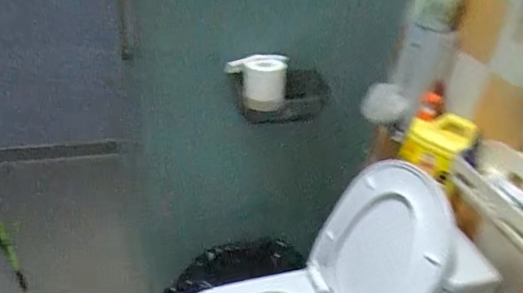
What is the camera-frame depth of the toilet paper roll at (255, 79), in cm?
107.4
